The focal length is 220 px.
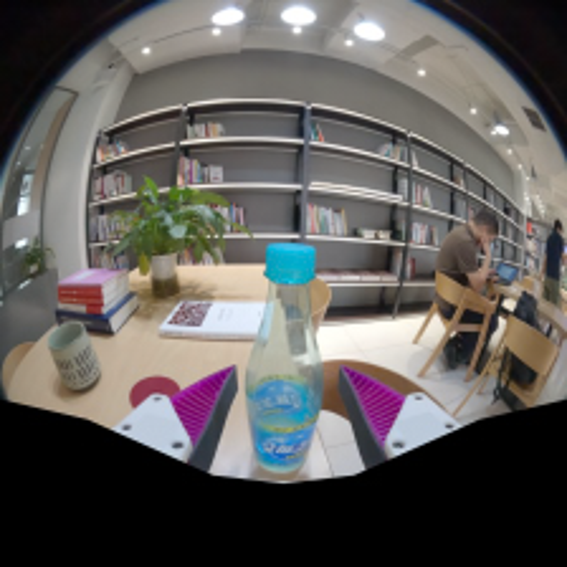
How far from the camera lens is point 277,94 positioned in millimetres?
1627

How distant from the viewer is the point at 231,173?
1.847 meters

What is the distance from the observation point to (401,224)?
2116mm

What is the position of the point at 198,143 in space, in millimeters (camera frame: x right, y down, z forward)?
(-720, -1175, 1479)

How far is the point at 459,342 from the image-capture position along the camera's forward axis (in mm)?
1227

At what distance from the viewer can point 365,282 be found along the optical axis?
204.7 cm

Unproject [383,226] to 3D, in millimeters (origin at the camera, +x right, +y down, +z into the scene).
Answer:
(1084, -616, 2198)

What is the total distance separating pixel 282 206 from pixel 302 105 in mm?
1023

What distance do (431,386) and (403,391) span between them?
3.930ft

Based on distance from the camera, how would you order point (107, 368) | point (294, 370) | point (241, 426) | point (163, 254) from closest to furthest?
point (294, 370) → point (241, 426) → point (107, 368) → point (163, 254)

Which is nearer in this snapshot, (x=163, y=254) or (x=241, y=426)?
(x=241, y=426)

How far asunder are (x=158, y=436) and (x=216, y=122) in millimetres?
2160

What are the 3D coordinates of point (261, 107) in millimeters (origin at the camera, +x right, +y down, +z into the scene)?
(-208, -1620, 1550)

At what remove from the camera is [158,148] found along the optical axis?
1.419 metres

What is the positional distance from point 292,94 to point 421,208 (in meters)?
1.799

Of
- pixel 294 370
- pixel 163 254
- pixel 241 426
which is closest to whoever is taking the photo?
pixel 294 370

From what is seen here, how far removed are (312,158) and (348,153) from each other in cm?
35.1

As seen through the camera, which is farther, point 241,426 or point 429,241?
point 429,241

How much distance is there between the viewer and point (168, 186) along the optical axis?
70.17 inches

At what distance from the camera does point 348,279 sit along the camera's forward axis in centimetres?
201.8

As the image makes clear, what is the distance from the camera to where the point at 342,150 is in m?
1.649

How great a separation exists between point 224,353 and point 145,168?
7.359ft

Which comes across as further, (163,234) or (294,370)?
(163,234)
